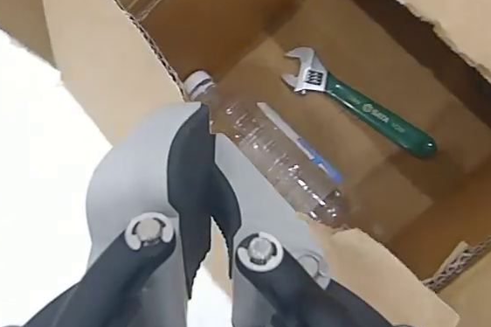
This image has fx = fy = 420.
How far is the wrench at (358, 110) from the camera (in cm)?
37.1
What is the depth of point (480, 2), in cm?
23.5
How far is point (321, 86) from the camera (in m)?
0.386
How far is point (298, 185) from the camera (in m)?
0.359
